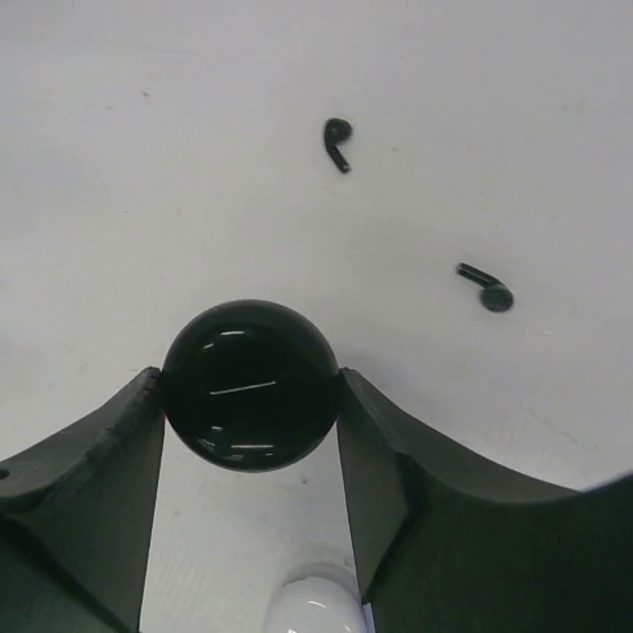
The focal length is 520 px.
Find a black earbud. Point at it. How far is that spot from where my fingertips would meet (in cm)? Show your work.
Where the fingertips would meet: pixel (252, 381), depth: about 14.9 cm
Black earbud: pixel (336, 131), depth: about 29.3 cm
Ahead = object depth - fingertip depth = 29.3 - 14.9 = 14.4 cm
Right of the fingertips: about 4.7 cm
Down from the fingertips: about -12.6 cm
Straight-line distance = sqrt(ahead^2 + right^2 + down^2) = sqrt(14.4^2 + 4.7^2 + (-12.6)^2) = 19.7 cm
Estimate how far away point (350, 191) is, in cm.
28.8
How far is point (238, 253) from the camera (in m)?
0.30
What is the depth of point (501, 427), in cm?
24.2
